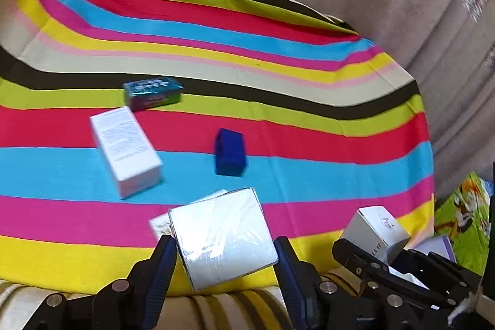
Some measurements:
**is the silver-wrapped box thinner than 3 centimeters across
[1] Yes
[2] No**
2

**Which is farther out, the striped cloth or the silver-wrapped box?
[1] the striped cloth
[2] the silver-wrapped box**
1

